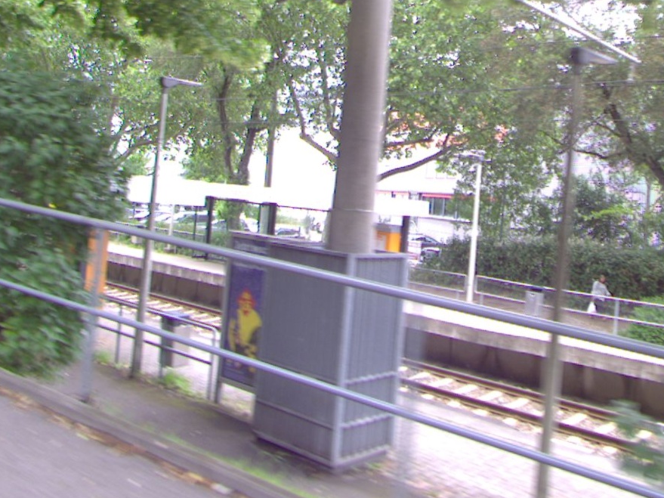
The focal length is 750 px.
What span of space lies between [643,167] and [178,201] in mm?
21053

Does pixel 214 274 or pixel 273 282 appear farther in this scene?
pixel 214 274

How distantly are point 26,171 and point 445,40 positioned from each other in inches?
778

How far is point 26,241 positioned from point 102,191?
656 mm

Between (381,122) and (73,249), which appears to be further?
(381,122)

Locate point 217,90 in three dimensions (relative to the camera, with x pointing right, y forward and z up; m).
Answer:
(-5.84, 39.44, 8.01)

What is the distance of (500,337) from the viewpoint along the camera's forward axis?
54.4 ft

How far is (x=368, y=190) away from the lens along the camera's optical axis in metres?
7.82

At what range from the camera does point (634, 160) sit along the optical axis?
81.5 ft

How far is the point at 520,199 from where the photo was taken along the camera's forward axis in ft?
124

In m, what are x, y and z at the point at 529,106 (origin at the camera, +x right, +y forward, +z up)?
(6.16, 22.33, 4.25)

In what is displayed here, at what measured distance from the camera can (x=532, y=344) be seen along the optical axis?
52.6 feet

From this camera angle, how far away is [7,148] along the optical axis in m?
5.54

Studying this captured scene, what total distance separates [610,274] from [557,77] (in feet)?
31.1

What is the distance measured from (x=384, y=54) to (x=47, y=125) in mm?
3485

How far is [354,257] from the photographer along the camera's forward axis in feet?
24.7

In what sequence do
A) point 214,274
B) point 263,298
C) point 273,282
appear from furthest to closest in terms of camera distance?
1. point 214,274
2. point 263,298
3. point 273,282

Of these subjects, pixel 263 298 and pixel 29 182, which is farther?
pixel 263 298

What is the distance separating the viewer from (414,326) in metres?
18.4

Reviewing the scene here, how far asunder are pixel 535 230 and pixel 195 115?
966 inches

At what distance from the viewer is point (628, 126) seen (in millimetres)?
22617

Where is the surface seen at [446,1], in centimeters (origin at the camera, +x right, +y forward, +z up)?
(87, 547, 180)

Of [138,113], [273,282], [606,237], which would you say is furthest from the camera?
[138,113]
